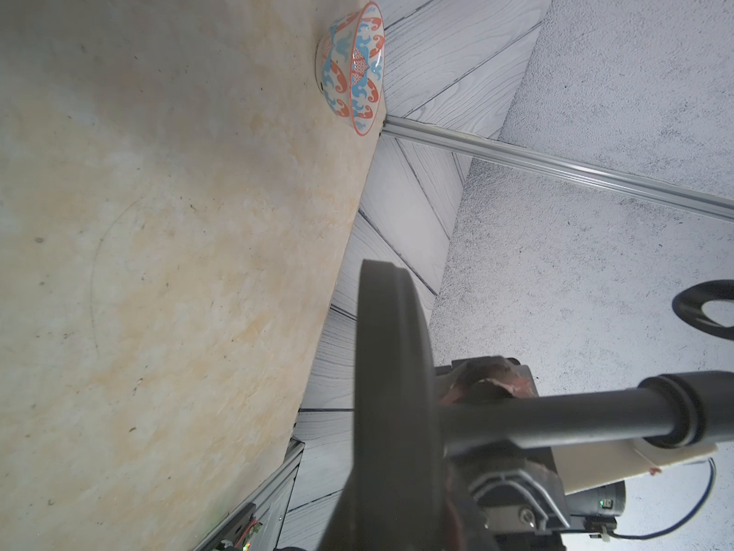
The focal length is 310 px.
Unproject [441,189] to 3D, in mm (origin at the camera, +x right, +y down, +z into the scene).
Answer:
(182, -189, 728)

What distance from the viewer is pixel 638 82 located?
0.47 meters

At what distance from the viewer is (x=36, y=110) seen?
15.9 centimetres

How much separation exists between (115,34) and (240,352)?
0.27 meters

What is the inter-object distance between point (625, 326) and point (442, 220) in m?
0.46

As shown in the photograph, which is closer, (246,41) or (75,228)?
(75,228)

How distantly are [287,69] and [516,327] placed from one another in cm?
61.0

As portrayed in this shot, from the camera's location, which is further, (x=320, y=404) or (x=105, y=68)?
(x=320, y=404)

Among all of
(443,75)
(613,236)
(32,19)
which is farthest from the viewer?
(613,236)

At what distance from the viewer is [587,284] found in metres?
0.65

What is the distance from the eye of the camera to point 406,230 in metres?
0.72

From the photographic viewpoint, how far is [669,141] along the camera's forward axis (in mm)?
534

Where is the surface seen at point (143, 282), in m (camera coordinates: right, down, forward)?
(-0.151, 0.005, 0.227)

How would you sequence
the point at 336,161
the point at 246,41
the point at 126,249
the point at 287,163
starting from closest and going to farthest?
the point at 126,249, the point at 246,41, the point at 287,163, the point at 336,161

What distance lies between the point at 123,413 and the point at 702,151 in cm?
90.6

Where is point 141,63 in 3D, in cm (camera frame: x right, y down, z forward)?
(-12.6, -11.2, 19.6)

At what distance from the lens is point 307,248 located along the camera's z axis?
46.2 centimetres

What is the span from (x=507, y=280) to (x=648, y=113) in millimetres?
366

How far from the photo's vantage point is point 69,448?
0.673ft

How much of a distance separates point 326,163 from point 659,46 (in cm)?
49.4

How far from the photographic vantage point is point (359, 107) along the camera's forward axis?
423 millimetres

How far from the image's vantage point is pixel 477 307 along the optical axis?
0.68 meters
